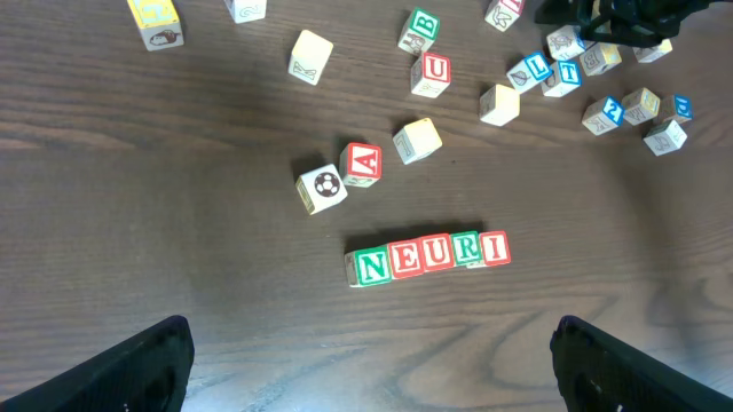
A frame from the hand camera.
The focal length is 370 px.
Prompt: Is the yellow-faced cube at [499, 98] less than 2 cm in width? (Y/N)
Response: N.

Prompt: what sideways direction should the blue-faced cube at [604, 112] move in to be centred in the image horizontally?
Response: left

Prompt: What displacement of the blue-faced cube at [604, 112], in camera-frame left/right, up/down and forward/back, would make it coincide with the yellow-faced cube at [499, 98]? Use centimeters.
Response: left: 14.1, up: 0.1, back: 5.0

